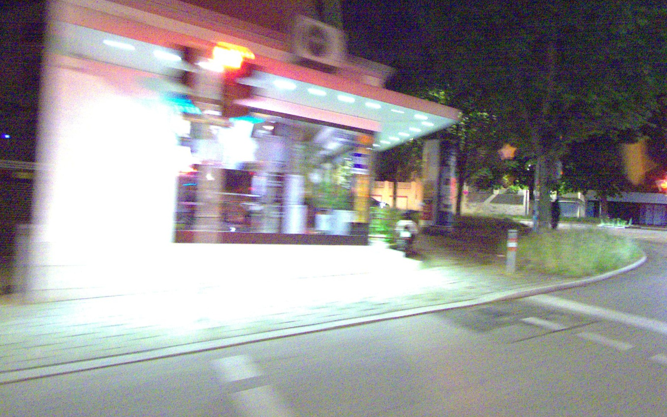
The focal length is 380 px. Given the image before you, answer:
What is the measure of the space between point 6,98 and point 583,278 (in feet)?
64.7

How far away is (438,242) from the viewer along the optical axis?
477 inches

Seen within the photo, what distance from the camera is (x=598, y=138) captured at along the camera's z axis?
32.1 m

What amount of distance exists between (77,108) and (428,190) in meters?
13.4

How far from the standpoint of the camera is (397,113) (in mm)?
7158

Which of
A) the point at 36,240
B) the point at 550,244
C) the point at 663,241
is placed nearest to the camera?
the point at 36,240

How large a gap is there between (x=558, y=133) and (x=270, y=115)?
1027cm

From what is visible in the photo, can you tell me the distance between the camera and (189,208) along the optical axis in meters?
7.20

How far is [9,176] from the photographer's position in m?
9.22

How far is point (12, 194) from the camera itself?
9263 mm

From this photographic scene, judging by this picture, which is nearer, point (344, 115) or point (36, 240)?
point (36, 240)

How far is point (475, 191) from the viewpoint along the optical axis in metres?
44.4

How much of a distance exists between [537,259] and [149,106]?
8.62m

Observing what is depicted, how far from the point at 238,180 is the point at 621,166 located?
34.4 m

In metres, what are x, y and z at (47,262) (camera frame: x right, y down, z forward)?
(-3.78, 0.69, 4.95)

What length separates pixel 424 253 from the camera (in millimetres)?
9893

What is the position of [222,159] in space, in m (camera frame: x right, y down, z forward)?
(-2.33, -0.98, 7.86)

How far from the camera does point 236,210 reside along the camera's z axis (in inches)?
285

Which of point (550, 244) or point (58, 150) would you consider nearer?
point (58, 150)

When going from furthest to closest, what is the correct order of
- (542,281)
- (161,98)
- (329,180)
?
(329,180), (542,281), (161,98)

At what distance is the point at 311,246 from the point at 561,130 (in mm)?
10812

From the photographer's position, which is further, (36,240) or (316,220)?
(316,220)

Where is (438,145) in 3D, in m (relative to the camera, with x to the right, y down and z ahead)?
(4.47, -2.60, 15.99)
